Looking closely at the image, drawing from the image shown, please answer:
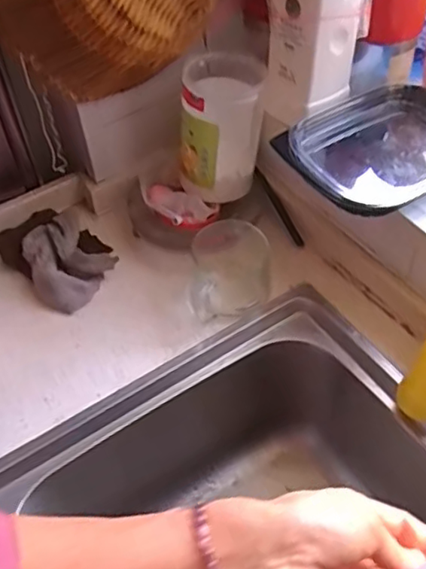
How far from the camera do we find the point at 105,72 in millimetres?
692

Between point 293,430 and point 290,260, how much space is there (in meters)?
0.207

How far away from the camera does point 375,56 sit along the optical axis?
0.828 metres

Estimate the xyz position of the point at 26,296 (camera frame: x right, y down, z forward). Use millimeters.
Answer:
(-239, 13, 769)

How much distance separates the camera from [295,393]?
73.3 centimetres

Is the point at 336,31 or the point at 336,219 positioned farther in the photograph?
the point at 336,219

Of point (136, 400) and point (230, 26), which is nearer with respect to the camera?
point (136, 400)

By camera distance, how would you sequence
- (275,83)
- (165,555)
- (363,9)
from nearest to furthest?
(165,555)
(363,9)
(275,83)

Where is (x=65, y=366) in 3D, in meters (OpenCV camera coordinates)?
(-0.165, 0.090, 0.683)

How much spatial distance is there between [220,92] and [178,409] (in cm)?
36.5

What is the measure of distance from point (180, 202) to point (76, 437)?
0.305 m

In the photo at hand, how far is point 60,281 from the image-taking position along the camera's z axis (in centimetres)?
73.0

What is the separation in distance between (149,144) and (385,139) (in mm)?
315

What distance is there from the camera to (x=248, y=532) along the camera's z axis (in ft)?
1.111

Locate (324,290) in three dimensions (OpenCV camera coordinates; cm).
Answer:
(14.2, 0.5, 76.6)

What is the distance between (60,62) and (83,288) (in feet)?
0.881

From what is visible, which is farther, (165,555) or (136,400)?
(136,400)

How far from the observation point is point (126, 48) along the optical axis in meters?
0.645

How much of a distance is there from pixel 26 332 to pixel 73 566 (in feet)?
1.387

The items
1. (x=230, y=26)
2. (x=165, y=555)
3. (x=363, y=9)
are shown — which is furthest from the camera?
(x=230, y=26)

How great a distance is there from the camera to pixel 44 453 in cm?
61.4

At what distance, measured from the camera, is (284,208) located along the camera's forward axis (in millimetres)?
792

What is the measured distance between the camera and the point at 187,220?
2.478ft
